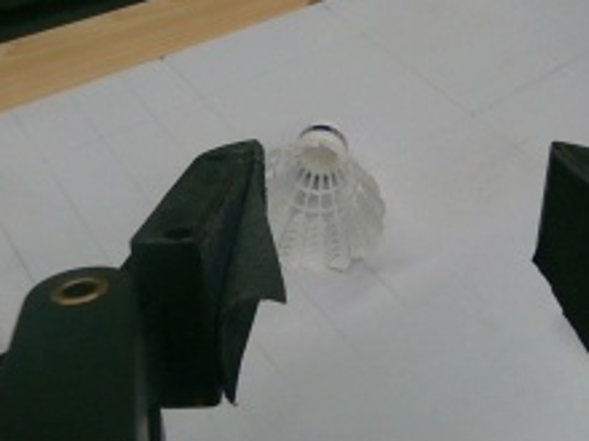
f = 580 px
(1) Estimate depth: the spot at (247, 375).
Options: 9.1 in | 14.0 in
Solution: 9.1 in
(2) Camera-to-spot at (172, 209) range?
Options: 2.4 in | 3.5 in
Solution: 3.5 in
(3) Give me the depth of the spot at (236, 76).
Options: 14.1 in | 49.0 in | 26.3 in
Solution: 14.1 in
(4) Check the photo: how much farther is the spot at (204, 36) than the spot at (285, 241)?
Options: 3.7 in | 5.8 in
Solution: 5.8 in
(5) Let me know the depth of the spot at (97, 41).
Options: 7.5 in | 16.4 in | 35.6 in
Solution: 16.4 in
